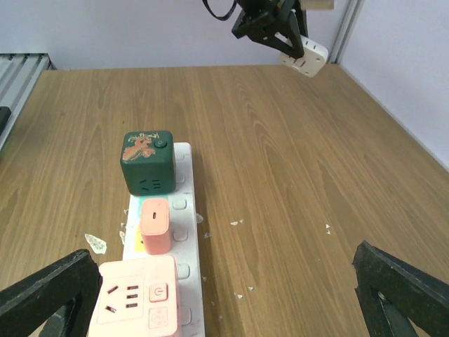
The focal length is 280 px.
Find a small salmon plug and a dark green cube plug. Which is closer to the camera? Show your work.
Small salmon plug: at (155, 226), depth ≈ 26.0 cm
Dark green cube plug: at (147, 163), depth ≈ 29.5 cm
Comparison: 26.0 < 29.5
Answer: small salmon plug
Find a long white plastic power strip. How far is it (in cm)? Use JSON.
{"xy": [184, 184], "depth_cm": 35.3}
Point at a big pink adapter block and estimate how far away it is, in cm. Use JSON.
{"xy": [136, 291], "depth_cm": 20.0}
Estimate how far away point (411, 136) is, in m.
0.52
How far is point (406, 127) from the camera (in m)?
0.56
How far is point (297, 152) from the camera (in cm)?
45.8
